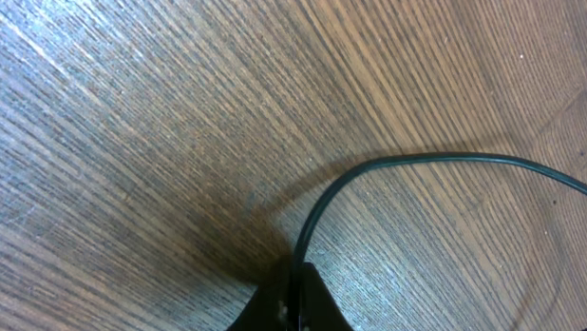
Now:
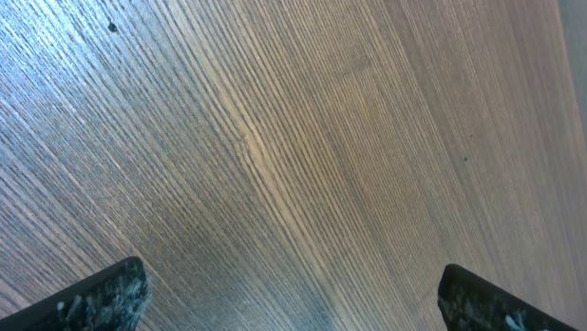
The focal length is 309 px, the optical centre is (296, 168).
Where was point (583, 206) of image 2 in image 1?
out of view
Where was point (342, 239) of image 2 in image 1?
[398, 10]
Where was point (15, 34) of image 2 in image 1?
out of view
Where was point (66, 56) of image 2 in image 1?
out of view
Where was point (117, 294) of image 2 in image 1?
on the gripper
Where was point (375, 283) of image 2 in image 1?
[460, 100]
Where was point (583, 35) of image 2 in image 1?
out of view
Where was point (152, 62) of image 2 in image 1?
out of view
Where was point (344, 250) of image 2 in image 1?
[403, 33]
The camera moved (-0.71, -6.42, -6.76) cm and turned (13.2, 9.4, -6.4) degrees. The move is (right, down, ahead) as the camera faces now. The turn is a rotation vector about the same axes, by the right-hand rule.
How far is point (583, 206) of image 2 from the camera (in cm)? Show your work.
Same point in image 1: out of view, so can't triangulate
Depth by eye ≈ 36.7 cm
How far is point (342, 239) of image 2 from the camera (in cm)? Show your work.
Same point in image 1: (398, 10)
Lens distortion: small
With the camera's turn undone = (398, 10) rotated by (-13.2, -9.4, 6.4) degrees = (350, 104)
Shift in y = 104 − 239 = -135 px
Pixels from centre = 104 − 168 = -64 px
Depth = (focal length × move down − pixels from centre × move ahead) / shift = (309 × (-6.42) − (-64) × (-6.76)) / (-135) = (-1983.78 − 432.64) / (-135) = -2416.42 / (-135) = 17.9 cm
